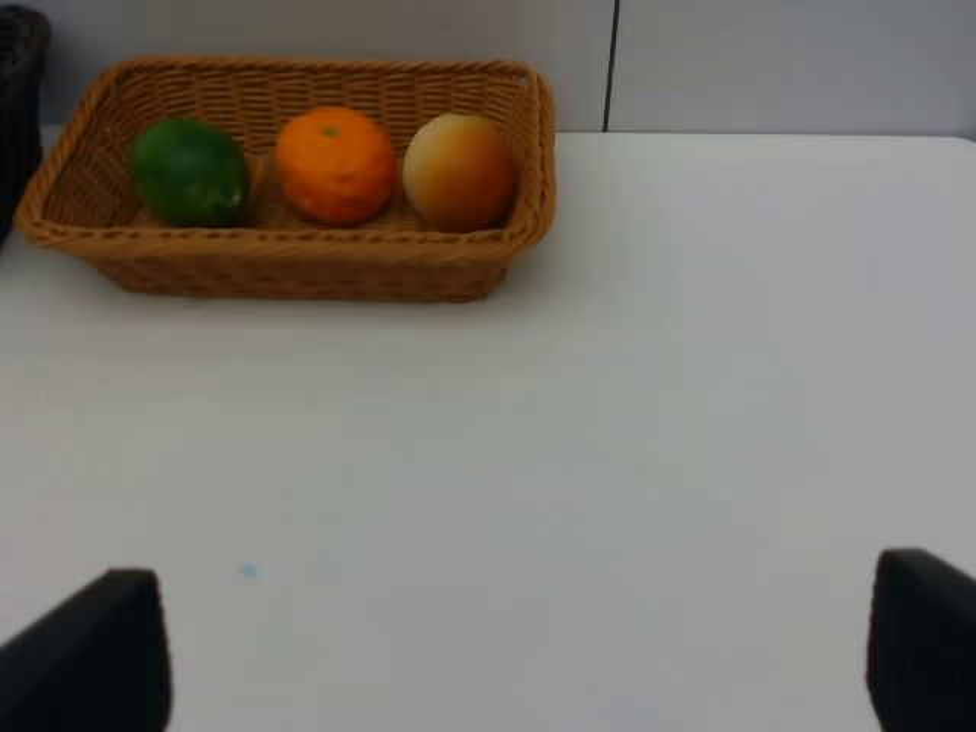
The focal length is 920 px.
The tan basket at (x=80, y=209), length end to end?
Roughly 299 millimeters
